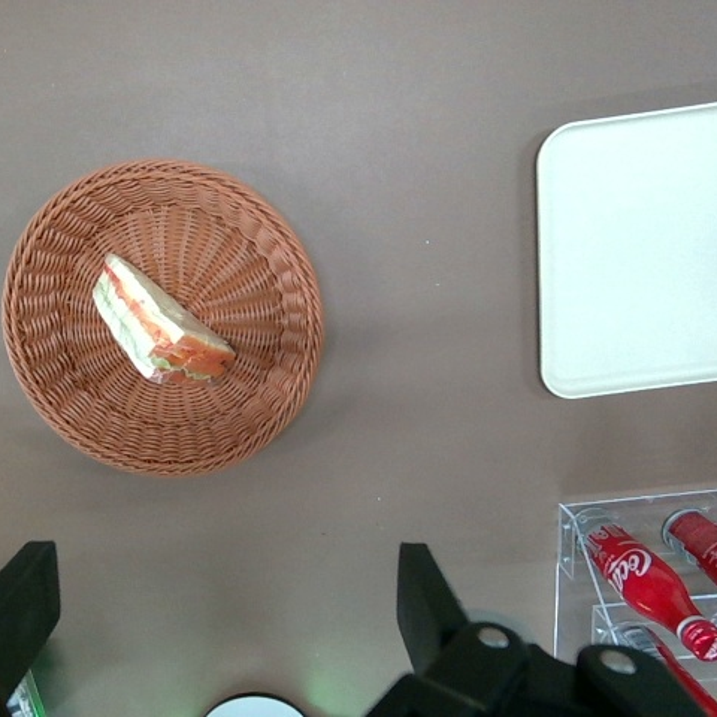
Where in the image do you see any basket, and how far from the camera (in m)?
(61, 405), 0.560m

